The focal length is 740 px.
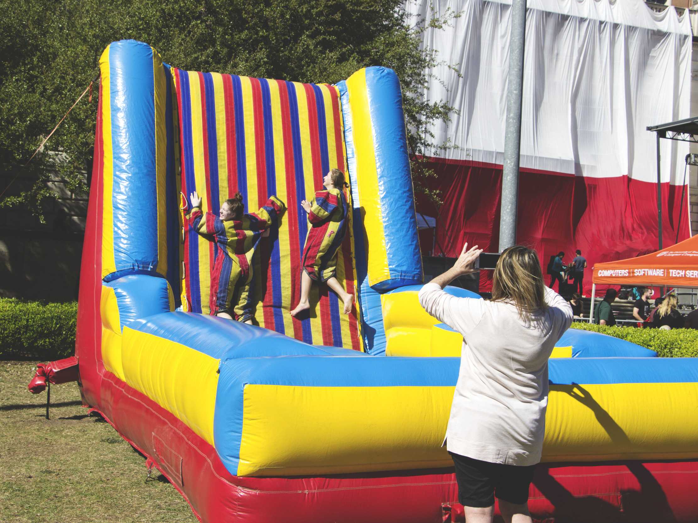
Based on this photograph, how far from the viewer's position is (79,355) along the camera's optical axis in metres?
5.39

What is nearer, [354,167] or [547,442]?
[547,442]

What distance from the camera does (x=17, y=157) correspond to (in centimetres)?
968

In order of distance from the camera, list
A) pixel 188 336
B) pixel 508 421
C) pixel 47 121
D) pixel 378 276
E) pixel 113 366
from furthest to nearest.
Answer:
pixel 47 121 > pixel 378 276 > pixel 113 366 > pixel 188 336 > pixel 508 421

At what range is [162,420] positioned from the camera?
3.74 metres

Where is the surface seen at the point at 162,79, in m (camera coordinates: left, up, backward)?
(1.45, 1.42, -5.75)

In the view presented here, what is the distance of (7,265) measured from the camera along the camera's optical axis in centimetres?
1239

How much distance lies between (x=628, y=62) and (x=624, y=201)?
4.69 metres

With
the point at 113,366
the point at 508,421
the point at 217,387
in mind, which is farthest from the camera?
the point at 113,366

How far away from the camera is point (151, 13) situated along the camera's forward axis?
975 cm

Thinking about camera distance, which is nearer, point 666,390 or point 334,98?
point 666,390

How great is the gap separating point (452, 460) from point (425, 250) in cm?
1871

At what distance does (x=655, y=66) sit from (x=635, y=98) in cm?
142

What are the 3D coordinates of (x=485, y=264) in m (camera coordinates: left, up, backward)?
(-0.69, -0.02, -3.72)

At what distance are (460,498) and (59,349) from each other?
6.69 m

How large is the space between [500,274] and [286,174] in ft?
11.6

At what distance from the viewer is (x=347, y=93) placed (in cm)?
639

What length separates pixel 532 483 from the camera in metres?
3.17

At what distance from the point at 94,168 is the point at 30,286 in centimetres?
782

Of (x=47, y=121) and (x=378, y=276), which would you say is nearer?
(x=378, y=276)

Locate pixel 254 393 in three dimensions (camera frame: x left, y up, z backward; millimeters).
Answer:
(357, -502, -2799)

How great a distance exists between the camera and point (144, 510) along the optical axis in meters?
3.51

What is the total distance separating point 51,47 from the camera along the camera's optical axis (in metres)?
10.1
